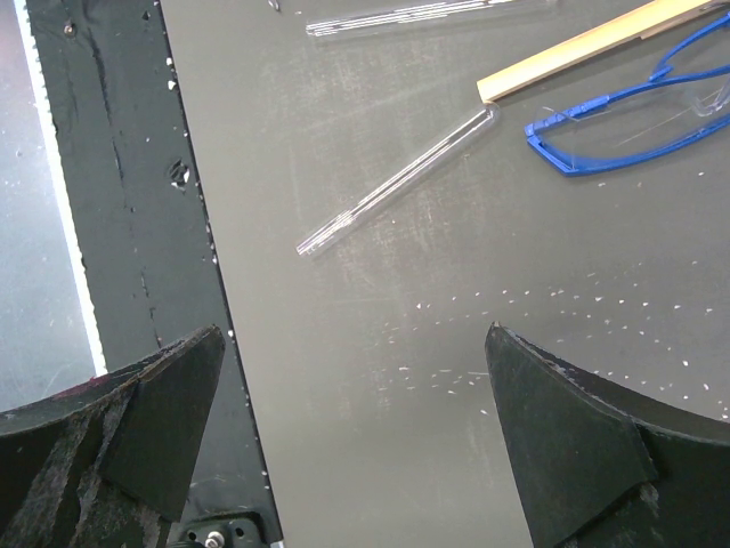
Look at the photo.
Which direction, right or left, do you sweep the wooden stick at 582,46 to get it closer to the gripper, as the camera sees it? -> left
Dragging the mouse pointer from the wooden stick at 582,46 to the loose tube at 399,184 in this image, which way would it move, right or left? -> left
